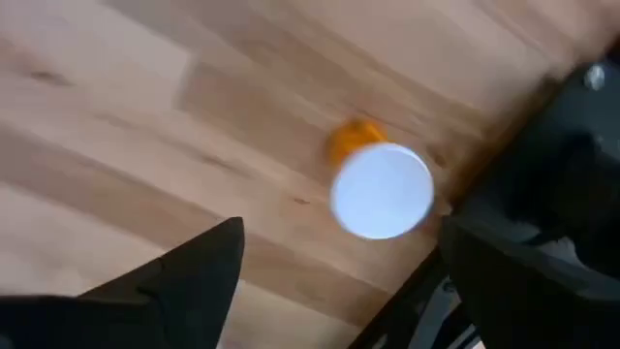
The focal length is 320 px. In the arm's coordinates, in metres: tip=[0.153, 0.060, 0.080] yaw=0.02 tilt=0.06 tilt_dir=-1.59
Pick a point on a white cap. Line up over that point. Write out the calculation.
White cap: at (382, 188)
Going straight down, the gripper lands at: (341, 185)
Offset right in the picture ≈ 0.019 m
Offset up in the picture ≈ -0.002 m
Picture right, in the arm's axes = (cos(yaw), sin(yaw)) = (cos(0.02), sin(0.02)) = (1.000, 0.020)
Picture up, in the arm's axes = (-sin(yaw), cos(yaw)) = (-0.020, 1.000)
Move = offset right * picture right + offset up * picture up = 0.019 * (1.000, 0.020) + (-0.002) * (-0.020, 1.000) = (0.019, -0.002) m
Target = tip + move = (0.153, 0.060) + (0.019, -0.002) = (0.172, 0.058) m
Distance to move = sqrt(0.019^2 + (-0.002)^2) = 0.019 m
Lined up to begin with (within 0.02 m)? 0.019 < 0.02, so yes
